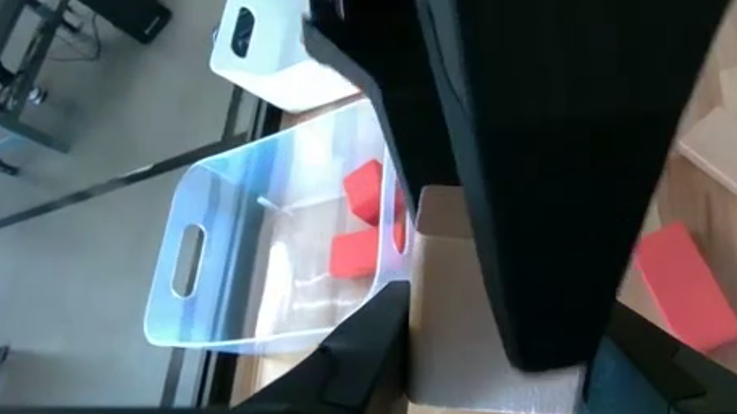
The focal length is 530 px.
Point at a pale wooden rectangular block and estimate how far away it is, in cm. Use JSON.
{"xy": [728, 147], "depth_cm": 26.8}
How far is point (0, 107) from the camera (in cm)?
288.8
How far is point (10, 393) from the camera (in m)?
2.239
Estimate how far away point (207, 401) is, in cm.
37.8
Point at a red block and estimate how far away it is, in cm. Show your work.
Position in the image: (684, 290)
Edge pixels: (652, 233), (716, 346)
Span in pixels = √((716 - 652)² + (346 - 233)²) = 130 px
Actual span ≈ 6.1 cm
Depth = focal length · actual span / span in pixels = 530 · 6.1 / 130 = 24.9 cm
